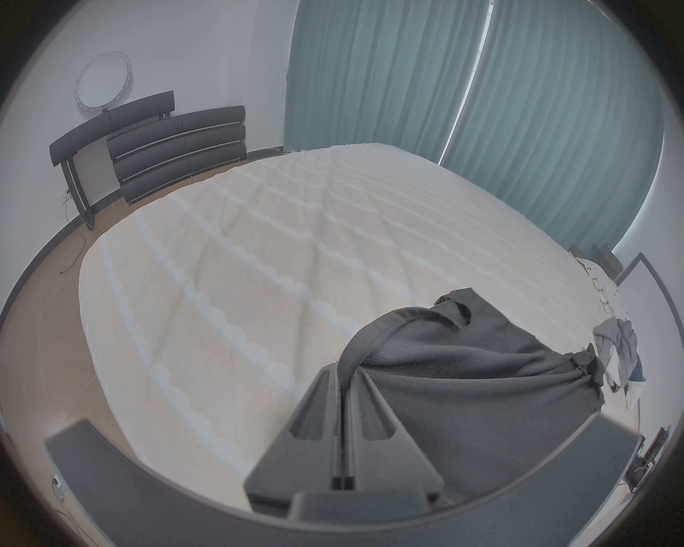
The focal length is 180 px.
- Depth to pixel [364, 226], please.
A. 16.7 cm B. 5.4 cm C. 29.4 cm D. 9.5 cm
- C.
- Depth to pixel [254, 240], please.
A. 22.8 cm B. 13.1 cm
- A.
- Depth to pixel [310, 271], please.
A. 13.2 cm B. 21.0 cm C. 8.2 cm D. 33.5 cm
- B.
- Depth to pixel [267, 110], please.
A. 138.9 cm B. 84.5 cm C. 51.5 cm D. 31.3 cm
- A.
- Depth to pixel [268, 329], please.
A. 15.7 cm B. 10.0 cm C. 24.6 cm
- A.
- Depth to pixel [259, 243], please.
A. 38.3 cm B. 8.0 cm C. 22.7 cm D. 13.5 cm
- C.
